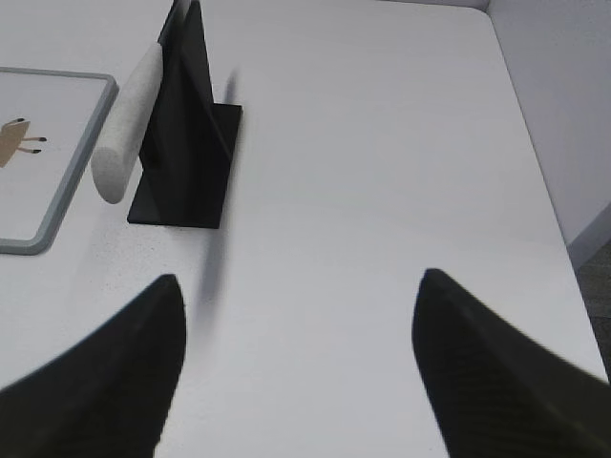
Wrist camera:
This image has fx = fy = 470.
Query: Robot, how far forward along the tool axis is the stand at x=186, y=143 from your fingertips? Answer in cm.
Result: 28 cm.
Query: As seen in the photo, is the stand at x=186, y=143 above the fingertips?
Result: Yes.
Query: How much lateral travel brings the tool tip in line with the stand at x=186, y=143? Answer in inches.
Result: 4 in to the left.
